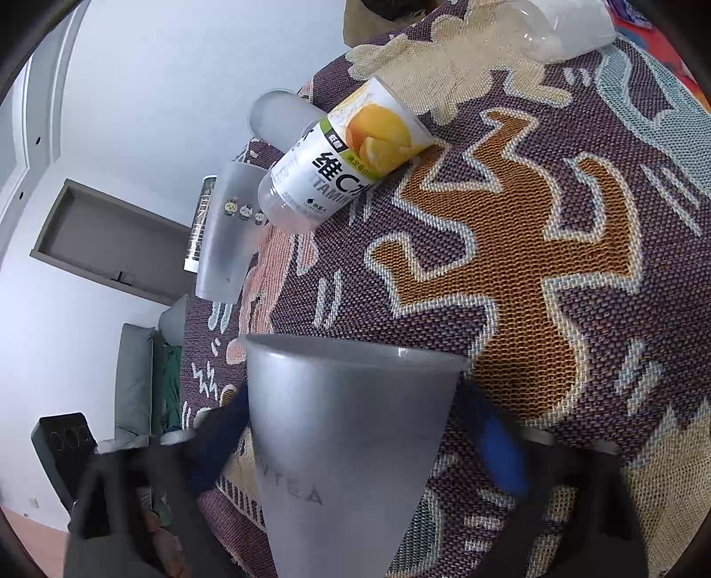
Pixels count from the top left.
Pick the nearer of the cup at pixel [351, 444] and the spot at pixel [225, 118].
cup at pixel [351, 444]
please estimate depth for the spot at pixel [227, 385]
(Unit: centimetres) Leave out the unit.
27.0
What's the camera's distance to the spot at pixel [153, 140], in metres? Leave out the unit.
1.376
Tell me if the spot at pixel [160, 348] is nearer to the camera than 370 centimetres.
yes
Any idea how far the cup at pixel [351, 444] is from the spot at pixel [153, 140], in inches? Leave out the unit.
94.7
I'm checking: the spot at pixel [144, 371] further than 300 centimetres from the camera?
no
